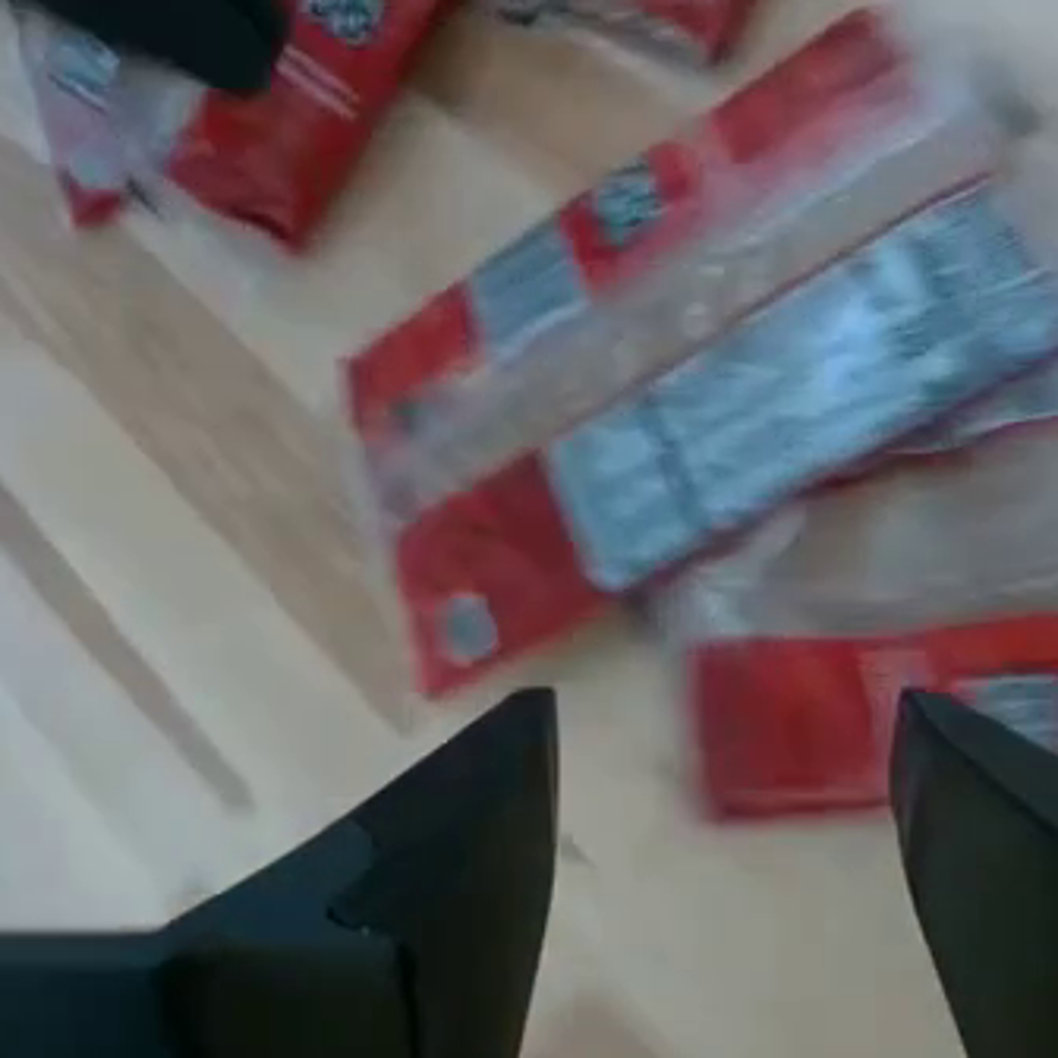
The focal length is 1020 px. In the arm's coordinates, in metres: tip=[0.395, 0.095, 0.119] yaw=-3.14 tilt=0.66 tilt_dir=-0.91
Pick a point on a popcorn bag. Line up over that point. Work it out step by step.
Popcorn bag: pixel (788, 291)
Going straight down, the gripper lands at: (913, 726)
Error right in the picture ≈ -0.018 m
Error up in the picture ≈ 0.085 m
Picture right, in the arm's axes = (cos(yaw), sin(yaw)) = (cos(-3.14), sin(-3.14)) = (-1.000, -0.002)
Picture up, in the arm's axes = (-sin(yaw), cos(yaw)) = (0.002, -1.000)
Move = error right × picture right + error up × picture up = -0.018 × (-1.000, -0.002) + 0.085 × (0.002, -1.000) = (0.018, -0.085) m
Target = tip + move = (0.395, 0.095) + (0.018, -0.085) = (0.413, 0.010) m
Distance to move = √(0.018² + (-0.085)²) = 0.087 m
Lined up before moving (within 0.02 m)? 0.087 ≥ 0.02, so no
